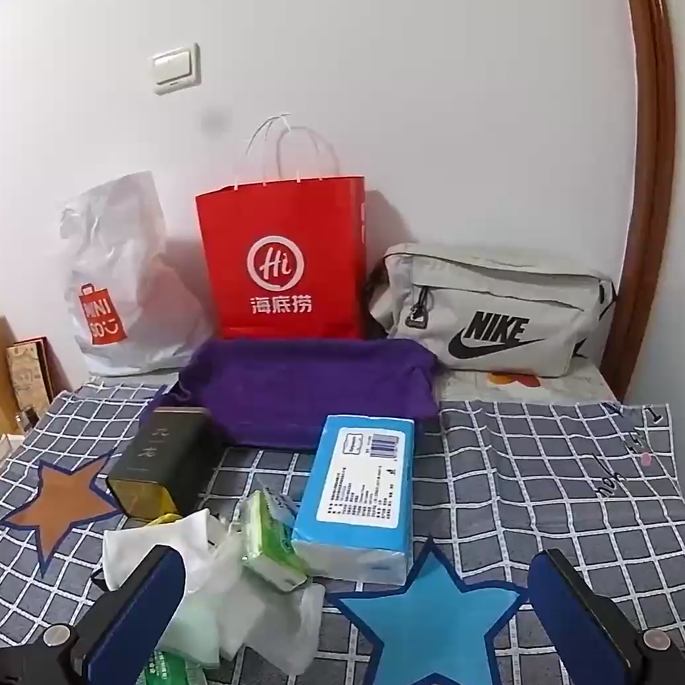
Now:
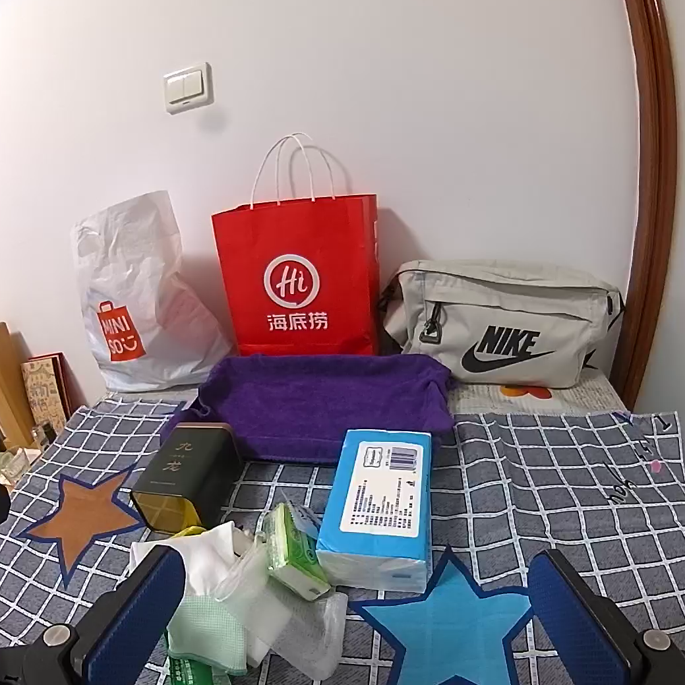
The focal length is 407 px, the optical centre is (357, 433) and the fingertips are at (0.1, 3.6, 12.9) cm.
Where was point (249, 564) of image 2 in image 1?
[223, 554]
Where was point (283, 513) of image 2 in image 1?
[258, 502]
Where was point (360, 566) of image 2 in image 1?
[338, 557]
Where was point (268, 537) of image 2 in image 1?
[243, 526]
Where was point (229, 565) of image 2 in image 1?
[203, 554]
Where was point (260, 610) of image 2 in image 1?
[234, 602]
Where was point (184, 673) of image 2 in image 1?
[158, 665]
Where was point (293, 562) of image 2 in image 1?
[267, 552]
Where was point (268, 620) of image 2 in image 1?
[242, 612]
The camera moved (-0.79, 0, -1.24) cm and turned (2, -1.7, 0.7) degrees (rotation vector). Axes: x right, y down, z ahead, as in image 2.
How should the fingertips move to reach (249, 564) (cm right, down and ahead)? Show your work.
Same point in image 1: (223, 554)
Lens distortion: too large to triangulate
Depth: about 30.3 cm
Right of the camera: about -8.6 cm
Down from the camera: about 10.4 cm
Offset = (right, down, depth) - fingertips = (-8.6, 10.4, 30.3) - (0.1, 3.6, 12.9) = (-8.7, 6.8, 17.4) cm
Between the fingers? no
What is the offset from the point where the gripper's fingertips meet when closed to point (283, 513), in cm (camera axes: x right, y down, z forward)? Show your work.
Same point in image 1: (258, 502)
Lens distortion: too large to triangulate
Depth: about 34.6 cm
Right of the camera: about -6.5 cm
Down from the camera: about 7.0 cm
Offset = (right, down, depth) - fingertips = (-6.5, 7.0, 34.6) - (0.1, 3.6, 12.9) = (-6.6, 3.4, 21.7) cm
Between the fingers? no
